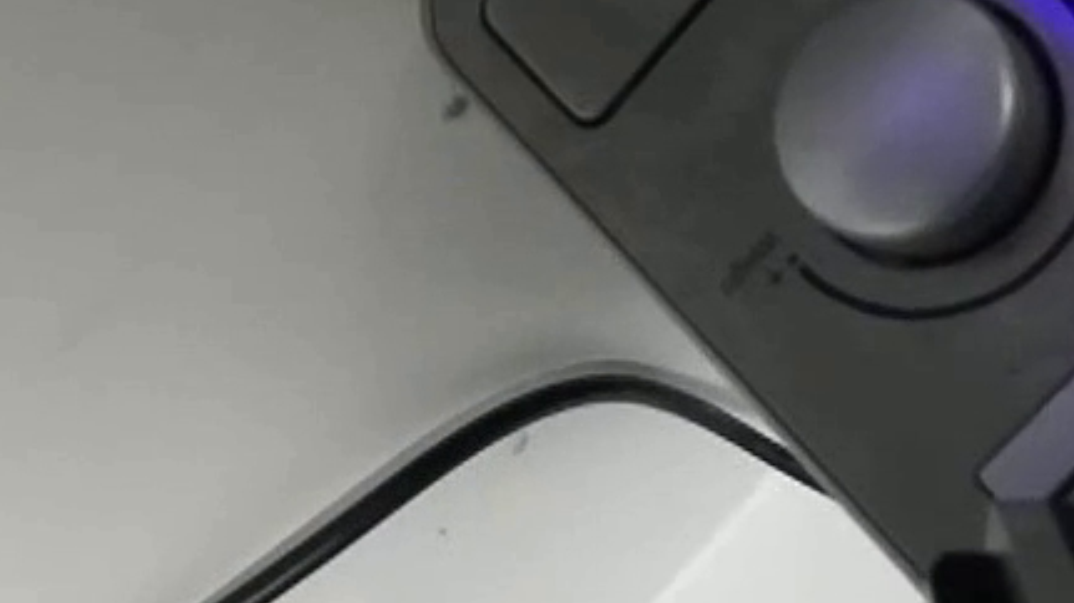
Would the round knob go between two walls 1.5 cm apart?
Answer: no
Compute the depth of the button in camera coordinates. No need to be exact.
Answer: 19 cm
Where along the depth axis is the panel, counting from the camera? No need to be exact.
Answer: 20 cm
